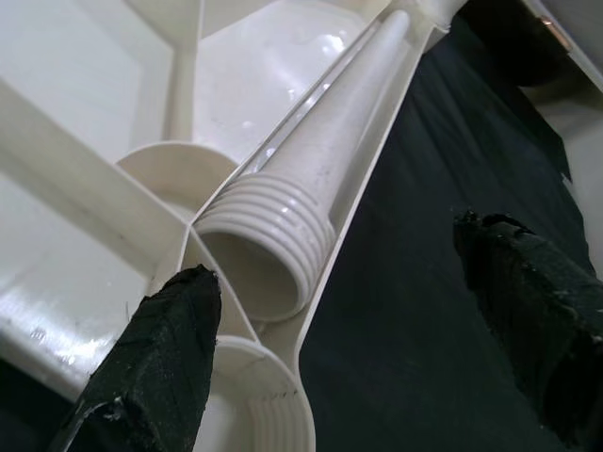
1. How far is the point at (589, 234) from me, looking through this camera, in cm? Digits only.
51.5
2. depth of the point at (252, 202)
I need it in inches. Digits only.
5.2
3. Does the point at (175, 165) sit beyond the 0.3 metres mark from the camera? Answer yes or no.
no
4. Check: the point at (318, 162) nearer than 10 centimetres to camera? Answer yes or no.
no
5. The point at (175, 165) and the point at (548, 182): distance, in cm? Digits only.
56.3
